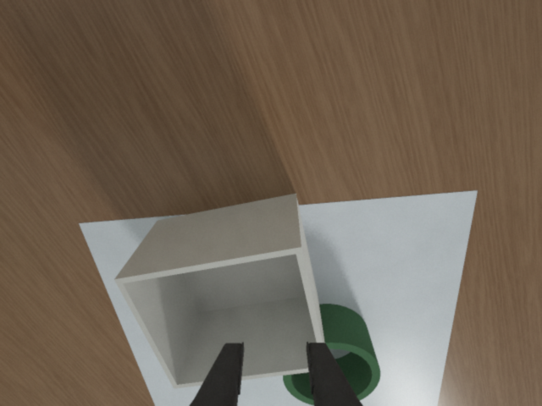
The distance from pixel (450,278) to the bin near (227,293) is 21.7cm.
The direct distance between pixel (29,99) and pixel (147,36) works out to 10.8cm.
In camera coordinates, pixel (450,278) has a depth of 30.6cm.
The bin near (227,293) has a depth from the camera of 31.9cm.
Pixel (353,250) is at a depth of 29.6cm.
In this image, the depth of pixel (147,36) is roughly 22.4cm.
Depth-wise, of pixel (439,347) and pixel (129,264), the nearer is pixel (129,264).
